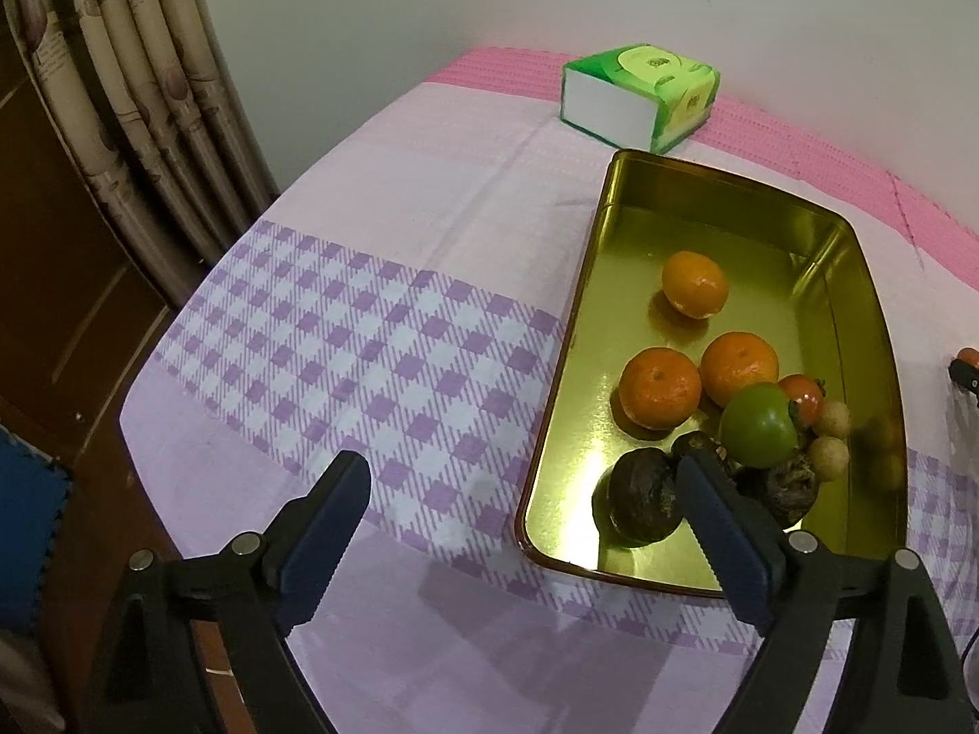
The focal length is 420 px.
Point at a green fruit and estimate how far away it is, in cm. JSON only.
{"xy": [759, 437], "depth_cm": 15.4}
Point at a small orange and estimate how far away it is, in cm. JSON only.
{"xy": [661, 385], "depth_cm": 17.9}
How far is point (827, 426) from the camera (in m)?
0.177
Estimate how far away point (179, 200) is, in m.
0.677
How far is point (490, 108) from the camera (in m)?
0.367
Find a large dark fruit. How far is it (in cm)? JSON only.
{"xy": [642, 496], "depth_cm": 15.3}
